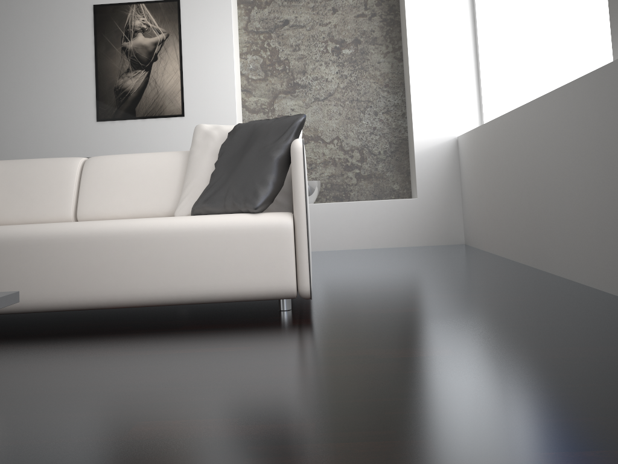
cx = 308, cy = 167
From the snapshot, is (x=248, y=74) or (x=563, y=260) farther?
(x=248, y=74)

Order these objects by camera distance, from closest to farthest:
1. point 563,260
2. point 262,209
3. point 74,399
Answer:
1. point 74,399
2. point 262,209
3. point 563,260

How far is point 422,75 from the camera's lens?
4.38 meters

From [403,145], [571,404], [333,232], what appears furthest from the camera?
[403,145]

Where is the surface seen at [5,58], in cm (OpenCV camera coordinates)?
(-259, -94, 453)

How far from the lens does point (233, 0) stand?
4596 millimetres

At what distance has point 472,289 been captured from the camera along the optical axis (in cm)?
230

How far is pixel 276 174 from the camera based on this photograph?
209 cm

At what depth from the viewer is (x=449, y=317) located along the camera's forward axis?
1.80m

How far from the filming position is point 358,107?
466cm

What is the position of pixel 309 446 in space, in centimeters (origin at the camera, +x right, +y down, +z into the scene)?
(0, 48, 91)

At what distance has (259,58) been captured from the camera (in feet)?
15.5

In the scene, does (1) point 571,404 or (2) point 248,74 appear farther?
(2) point 248,74

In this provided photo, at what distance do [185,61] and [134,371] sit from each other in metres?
3.44

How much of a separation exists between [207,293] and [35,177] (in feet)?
4.05

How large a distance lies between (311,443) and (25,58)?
4.56 m

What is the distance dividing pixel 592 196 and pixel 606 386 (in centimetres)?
122

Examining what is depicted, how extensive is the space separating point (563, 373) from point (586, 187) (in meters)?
1.21

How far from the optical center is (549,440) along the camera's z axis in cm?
89

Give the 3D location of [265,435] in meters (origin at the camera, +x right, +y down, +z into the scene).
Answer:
(-0.08, 0.49, 0.97)

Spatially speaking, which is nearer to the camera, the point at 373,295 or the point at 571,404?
the point at 571,404

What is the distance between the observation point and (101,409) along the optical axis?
114 cm

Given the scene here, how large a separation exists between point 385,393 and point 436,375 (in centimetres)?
16
